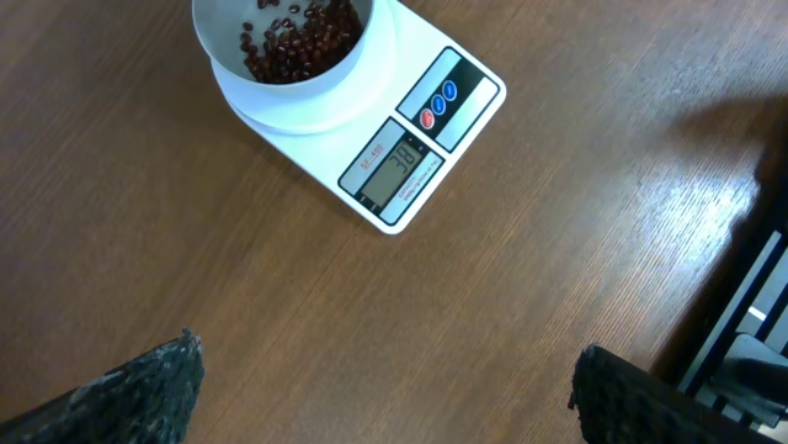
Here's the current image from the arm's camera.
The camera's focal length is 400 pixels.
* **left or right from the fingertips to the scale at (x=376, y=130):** left
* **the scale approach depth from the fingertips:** 9.5 inches
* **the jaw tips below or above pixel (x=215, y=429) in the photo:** above
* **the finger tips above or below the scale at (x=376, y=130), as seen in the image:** below
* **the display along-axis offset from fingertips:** 9.1 inches
